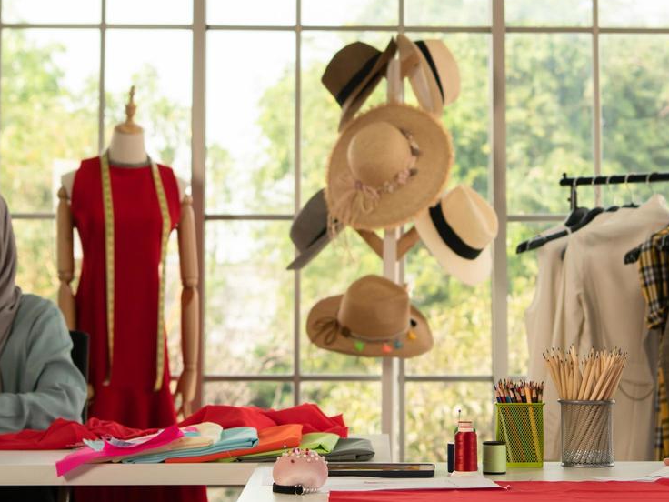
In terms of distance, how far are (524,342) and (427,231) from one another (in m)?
0.87

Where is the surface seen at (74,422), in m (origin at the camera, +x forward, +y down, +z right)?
(2.98, 0.39, -0.59)

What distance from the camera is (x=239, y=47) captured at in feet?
16.7

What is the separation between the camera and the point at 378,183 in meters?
4.33

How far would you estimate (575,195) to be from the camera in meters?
4.73

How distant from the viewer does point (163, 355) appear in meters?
4.53

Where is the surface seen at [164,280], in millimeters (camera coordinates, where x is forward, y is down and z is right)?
(4609, 103, -600)

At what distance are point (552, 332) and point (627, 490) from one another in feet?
8.28

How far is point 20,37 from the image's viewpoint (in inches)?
202

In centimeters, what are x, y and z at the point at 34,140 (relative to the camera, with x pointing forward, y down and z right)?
(515, -44, -119)

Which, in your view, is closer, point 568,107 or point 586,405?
point 586,405

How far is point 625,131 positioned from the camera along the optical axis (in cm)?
516

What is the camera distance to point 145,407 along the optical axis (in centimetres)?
451

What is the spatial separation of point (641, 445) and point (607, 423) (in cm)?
189

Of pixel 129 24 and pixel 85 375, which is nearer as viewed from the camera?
pixel 85 375

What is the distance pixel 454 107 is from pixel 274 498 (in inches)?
140

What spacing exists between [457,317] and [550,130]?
85cm

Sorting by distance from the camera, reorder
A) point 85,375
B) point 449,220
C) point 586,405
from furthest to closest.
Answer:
point 449,220
point 85,375
point 586,405

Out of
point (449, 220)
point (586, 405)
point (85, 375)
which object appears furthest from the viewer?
point (449, 220)

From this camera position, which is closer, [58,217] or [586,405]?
[586,405]

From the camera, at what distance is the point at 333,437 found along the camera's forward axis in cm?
274

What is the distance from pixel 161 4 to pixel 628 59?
1888mm

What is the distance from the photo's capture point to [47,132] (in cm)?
515
